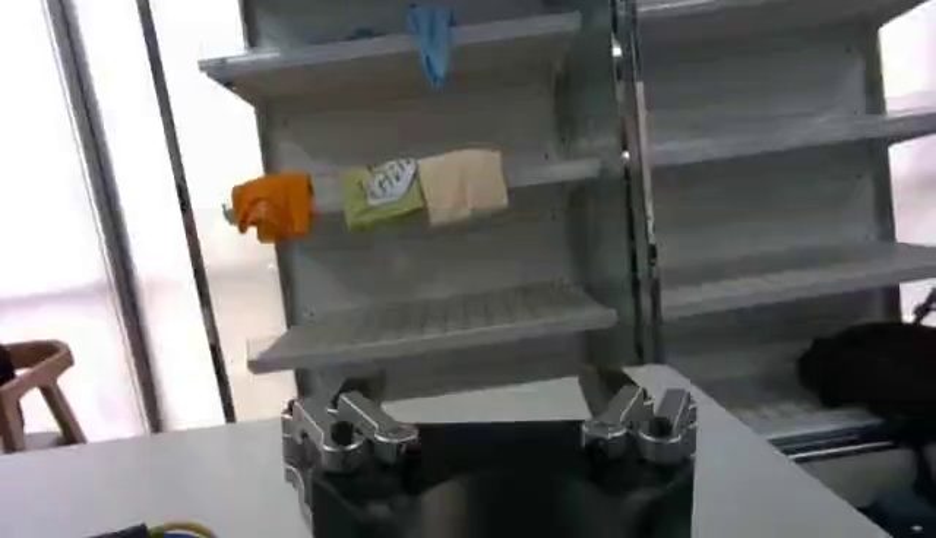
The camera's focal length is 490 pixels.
Question: how wide would u say the fabric at 462,182 is
Tell me briefly.
Answer: Somewhere near 19.1 centimeters.

Question: I'd like the distance from the camera to the fabric at 462,182. Tell me briefly.
Answer: Its depth is about 113.2 centimeters.

